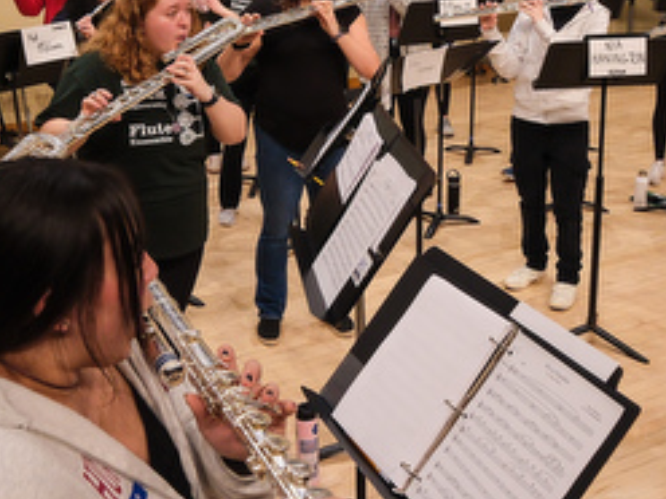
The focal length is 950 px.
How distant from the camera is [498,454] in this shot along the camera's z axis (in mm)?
1360

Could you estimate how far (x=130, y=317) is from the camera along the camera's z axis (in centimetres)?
116

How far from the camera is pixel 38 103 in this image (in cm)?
835

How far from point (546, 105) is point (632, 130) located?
3709mm

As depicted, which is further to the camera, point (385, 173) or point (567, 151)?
point (567, 151)

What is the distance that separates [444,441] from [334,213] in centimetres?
90

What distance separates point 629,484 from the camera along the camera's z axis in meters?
3.14

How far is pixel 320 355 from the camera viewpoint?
13.1ft

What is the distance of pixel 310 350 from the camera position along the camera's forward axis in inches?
160

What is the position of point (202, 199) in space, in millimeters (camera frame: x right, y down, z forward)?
(-437, -169, 3154)

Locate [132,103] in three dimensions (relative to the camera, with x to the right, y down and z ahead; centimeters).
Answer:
(-60, -44, 283)

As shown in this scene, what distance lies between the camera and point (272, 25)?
11.8ft

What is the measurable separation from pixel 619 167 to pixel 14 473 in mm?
6026

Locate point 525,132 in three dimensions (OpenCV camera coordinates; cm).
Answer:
(84, -52, 414)

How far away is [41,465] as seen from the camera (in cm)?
98

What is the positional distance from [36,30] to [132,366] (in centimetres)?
333

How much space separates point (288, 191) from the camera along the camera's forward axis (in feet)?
13.1

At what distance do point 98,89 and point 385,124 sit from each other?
1139mm

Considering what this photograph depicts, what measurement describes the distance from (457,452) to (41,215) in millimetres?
700
